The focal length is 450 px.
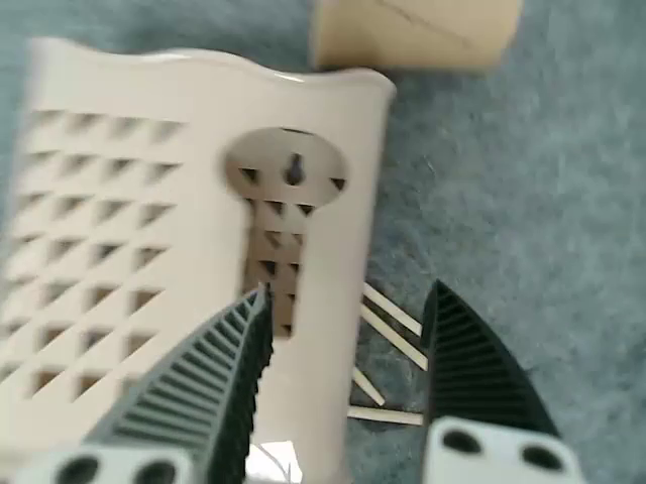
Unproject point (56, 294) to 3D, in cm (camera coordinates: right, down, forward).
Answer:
(-11.3, 2.3, 19.6)

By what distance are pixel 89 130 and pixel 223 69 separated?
66 mm

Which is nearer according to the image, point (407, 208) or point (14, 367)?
point (14, 367)

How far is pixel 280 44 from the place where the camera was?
0.856ft

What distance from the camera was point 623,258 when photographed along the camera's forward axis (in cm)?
24.0

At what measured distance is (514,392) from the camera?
0.088 m

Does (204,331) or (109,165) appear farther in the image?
(109,165)

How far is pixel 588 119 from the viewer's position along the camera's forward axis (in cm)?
24.7

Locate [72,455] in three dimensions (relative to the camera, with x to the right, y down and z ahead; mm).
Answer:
(-40, 34, 73)

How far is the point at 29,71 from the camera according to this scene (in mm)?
263

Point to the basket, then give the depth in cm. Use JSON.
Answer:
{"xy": [152, 232], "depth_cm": 19.8}

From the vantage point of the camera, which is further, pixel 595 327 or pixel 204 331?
pixel 595 327

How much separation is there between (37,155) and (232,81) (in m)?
0.094

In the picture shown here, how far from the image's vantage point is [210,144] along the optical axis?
0.668 ft

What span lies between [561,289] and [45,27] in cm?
32.6

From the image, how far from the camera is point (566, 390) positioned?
0.235 m

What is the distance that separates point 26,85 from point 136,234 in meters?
0.141

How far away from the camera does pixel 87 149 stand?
0.204 m
